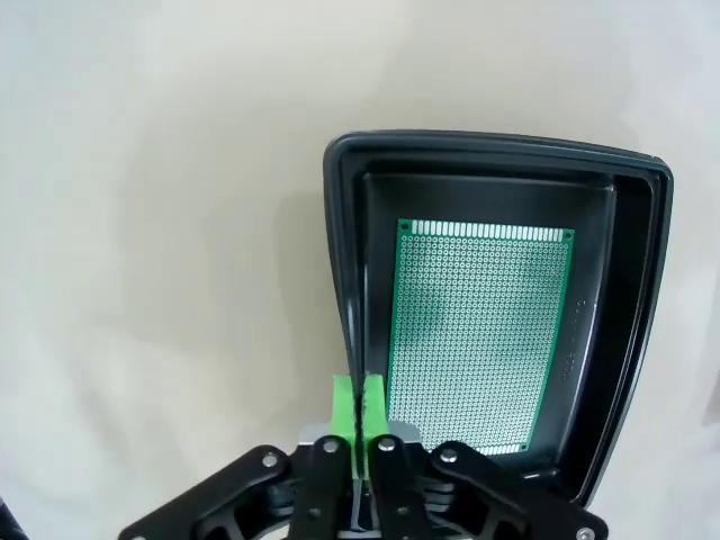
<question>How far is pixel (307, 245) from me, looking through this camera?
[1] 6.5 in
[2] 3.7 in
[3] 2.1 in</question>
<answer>[1] 6.5 in</answer>
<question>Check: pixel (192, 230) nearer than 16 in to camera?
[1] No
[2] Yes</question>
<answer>[2] Yes</answer>
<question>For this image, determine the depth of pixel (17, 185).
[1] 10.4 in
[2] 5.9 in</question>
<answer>[2] 5.9 in</answer>
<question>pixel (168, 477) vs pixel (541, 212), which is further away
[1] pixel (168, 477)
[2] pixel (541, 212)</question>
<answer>[1] pixel (168, 477)</answer>
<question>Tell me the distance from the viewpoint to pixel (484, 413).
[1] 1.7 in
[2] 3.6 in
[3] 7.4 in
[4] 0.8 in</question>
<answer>[3] 7.4 in</answer>
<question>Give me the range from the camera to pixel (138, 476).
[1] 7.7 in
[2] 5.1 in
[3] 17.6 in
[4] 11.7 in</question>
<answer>[1] 7.7 in</answer>
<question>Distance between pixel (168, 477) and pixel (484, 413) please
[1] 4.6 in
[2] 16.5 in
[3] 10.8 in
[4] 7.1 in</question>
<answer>[4] 7.1 in</answer>
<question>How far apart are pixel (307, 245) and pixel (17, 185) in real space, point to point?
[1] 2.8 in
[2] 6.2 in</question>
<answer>[2] 6.2 in</answer>
